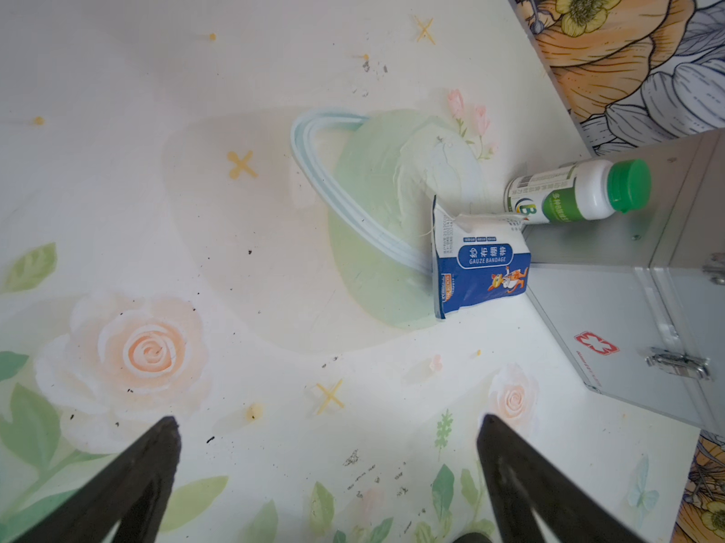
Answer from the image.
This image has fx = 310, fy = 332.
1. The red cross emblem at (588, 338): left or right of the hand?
Right.
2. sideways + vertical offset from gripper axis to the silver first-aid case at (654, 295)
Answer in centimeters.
26.8 centimeters right; 4.9 centimeters down.
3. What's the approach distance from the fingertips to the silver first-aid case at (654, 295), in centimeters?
15.2 centimeters.
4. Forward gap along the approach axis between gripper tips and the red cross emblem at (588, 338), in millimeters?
212 millimeters.
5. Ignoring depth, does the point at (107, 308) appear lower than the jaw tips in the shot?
No.
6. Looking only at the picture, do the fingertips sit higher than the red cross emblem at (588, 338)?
No.
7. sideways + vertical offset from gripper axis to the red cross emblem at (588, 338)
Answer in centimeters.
29.3 centimeters right; 14.1 centimeters down.
